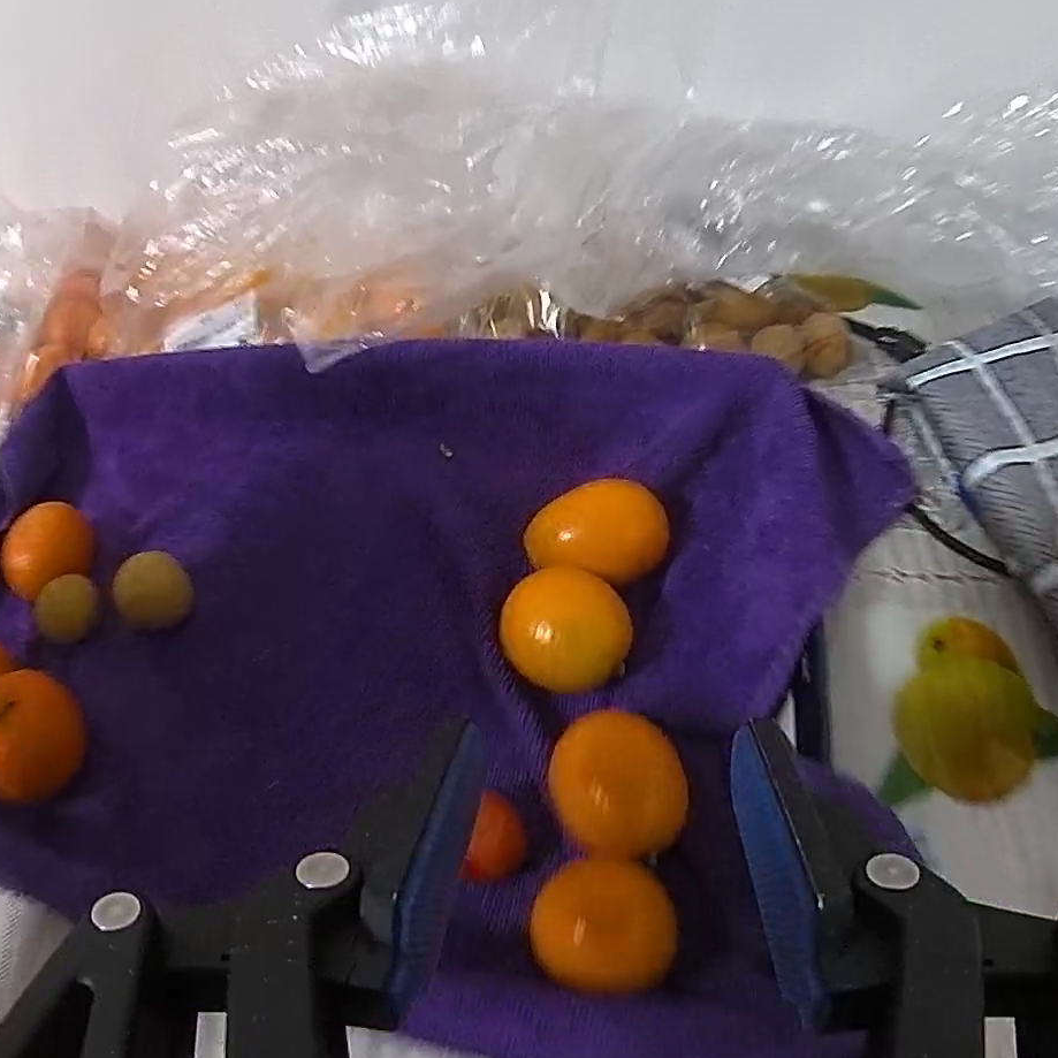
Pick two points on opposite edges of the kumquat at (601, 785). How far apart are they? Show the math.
Physical span ≈ 3.3 cm
Edges: (547, 785), (687, 785)
Span in pixels = 687 - 547 = 140 px
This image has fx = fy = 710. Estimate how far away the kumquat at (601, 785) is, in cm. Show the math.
Depth = focal length · physical span / span in pixels = 710 · 3.3 / 140 = 16.7 cm
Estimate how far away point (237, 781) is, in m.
0.178
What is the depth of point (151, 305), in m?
0.264
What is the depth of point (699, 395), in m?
0.231
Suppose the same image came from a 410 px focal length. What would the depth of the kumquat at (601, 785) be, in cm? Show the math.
Depth = focal length · physical span / span in pixels = 410 · 3.3 / 140 = 9.7 cm
